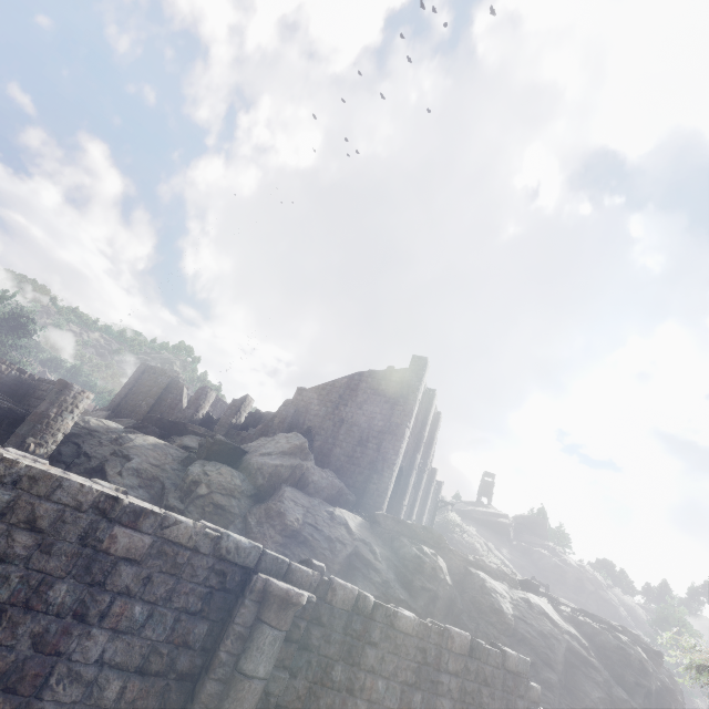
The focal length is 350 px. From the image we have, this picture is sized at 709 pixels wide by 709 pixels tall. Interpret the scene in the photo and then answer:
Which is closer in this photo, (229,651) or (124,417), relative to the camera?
(229,651)

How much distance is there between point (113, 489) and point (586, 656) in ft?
69.8

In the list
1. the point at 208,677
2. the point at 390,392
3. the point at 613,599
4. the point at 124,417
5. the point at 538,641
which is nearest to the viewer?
the point at 208,677

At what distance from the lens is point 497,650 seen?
9.16 meters

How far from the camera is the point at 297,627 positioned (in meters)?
6.18

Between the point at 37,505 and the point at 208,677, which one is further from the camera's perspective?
the point at 208,677

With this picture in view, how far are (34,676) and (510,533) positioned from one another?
267 feet

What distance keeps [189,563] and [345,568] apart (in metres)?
12.1

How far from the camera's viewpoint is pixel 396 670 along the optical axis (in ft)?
24.2

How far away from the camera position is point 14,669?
4570mm

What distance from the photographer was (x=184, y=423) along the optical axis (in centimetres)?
2805

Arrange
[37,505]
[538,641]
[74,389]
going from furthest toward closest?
1. [74,389]
2. [538,641]
3. [37,505]

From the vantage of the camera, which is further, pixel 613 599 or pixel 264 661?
pixel 613 599

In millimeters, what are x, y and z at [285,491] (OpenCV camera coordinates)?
(-3445, 6808, 17641)

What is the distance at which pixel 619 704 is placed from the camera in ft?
51.2

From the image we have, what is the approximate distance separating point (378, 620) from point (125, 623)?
15.5 ft

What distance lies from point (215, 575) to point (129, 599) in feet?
4.04

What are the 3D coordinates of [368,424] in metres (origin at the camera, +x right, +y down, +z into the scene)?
(1.05, 5.34, 26.91)

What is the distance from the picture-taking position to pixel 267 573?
636 centimetres

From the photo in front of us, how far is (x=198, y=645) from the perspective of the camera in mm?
5684

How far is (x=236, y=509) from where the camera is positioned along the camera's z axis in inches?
675

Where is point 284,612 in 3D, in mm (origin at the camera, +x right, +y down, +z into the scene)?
(-1163, 4260, 5863)

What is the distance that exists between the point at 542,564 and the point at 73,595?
76407 mm
